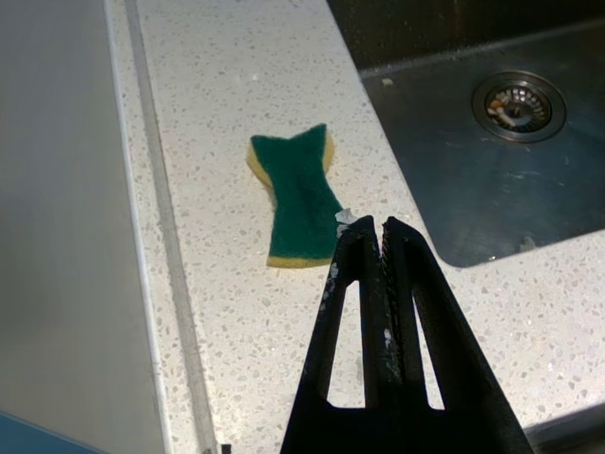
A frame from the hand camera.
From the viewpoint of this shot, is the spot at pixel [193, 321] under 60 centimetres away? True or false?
True.

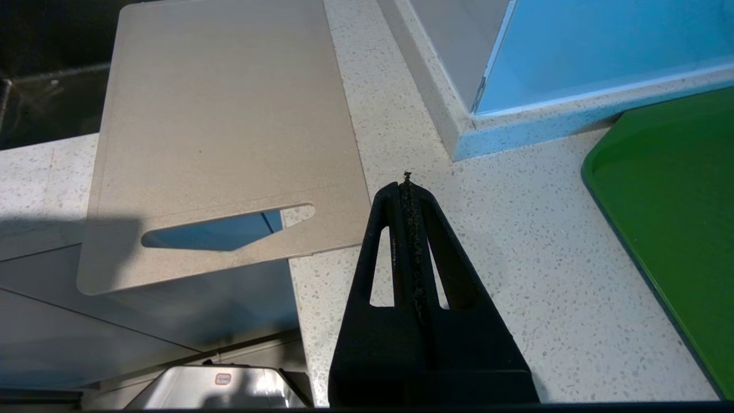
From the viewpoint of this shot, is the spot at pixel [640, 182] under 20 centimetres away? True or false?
False.

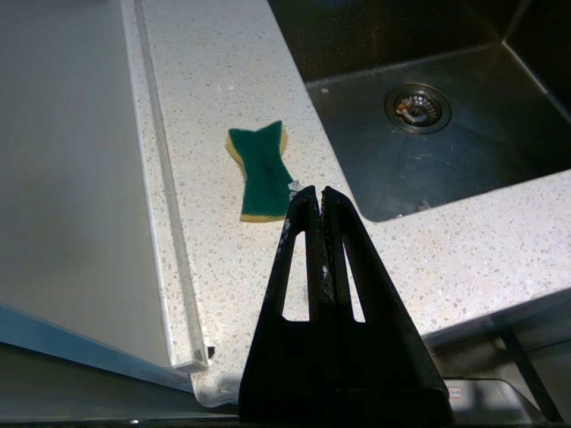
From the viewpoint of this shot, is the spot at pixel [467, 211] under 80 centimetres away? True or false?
True.

